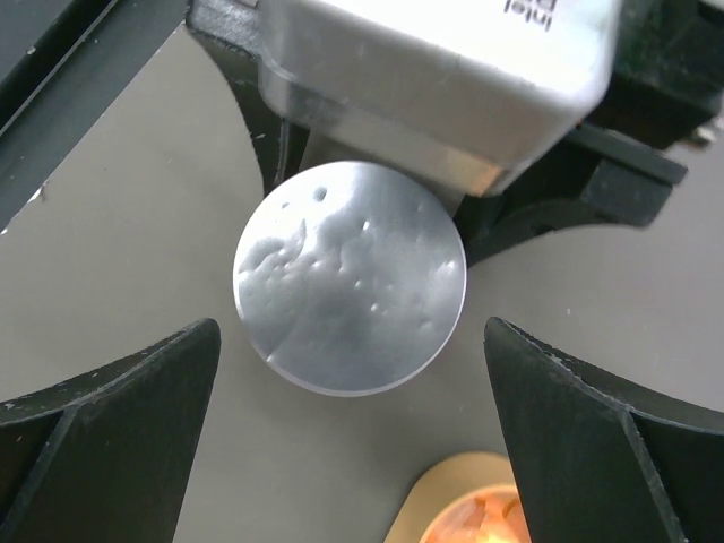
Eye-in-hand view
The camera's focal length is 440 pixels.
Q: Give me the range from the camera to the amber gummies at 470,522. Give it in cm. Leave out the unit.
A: 21
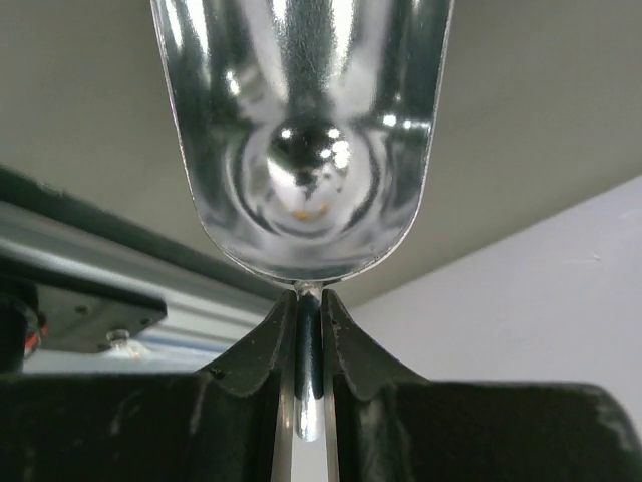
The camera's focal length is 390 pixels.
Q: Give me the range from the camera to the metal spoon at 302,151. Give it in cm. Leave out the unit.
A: 9
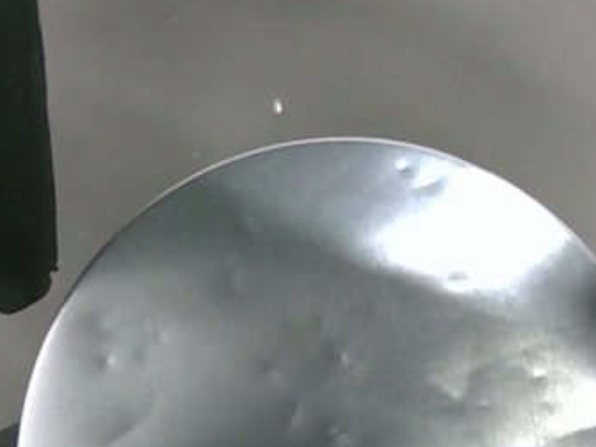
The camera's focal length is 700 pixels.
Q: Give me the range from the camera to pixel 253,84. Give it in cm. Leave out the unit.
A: 17
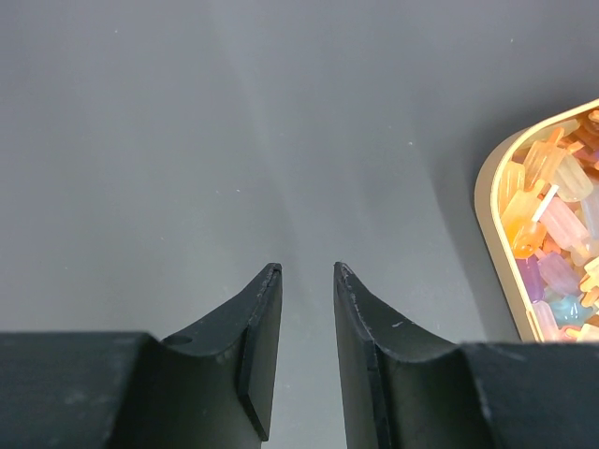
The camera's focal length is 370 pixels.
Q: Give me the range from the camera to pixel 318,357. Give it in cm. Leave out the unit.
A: 24
